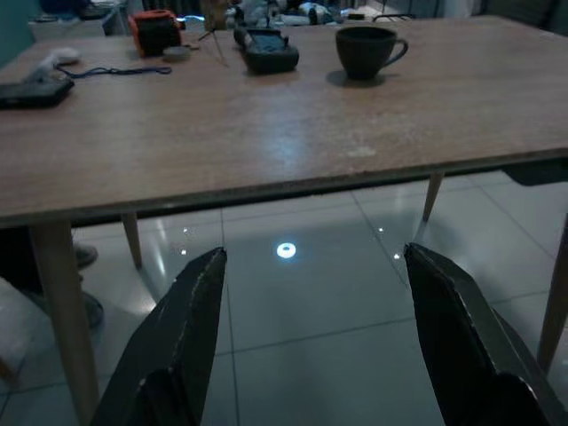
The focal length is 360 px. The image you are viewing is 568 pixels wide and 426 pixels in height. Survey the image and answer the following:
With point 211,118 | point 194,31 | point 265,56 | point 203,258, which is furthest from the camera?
point 194,31

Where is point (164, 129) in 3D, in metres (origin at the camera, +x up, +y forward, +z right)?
(0.096, 0.419, -0.141)

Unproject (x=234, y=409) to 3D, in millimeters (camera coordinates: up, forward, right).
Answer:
(-485, 902, -131)

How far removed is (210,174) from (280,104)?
0.191 metres

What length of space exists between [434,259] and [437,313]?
1.5 centimetres

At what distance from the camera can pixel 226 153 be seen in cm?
37.4

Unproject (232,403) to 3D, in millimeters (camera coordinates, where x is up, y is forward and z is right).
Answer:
(-478, 917, -140)

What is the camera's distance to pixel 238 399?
0.928 metres

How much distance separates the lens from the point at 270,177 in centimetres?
33.6

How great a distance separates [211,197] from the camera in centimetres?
32.2

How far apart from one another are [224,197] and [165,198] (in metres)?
0.050

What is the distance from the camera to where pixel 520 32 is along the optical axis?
2.820ft

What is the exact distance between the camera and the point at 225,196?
1.067ft

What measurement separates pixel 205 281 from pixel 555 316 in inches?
38.22

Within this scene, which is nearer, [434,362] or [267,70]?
[434,362]

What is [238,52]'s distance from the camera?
2.241ft

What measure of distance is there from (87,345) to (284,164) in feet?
1.285

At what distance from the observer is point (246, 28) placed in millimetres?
715

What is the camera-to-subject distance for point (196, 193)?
1.041ft

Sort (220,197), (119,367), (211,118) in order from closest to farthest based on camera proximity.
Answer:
(119,367)
(220,197)
(211,118)

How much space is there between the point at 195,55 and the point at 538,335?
123.8 centimetres

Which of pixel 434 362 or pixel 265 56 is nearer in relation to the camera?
pixel 434 362

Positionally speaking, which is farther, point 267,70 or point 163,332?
point 267,70
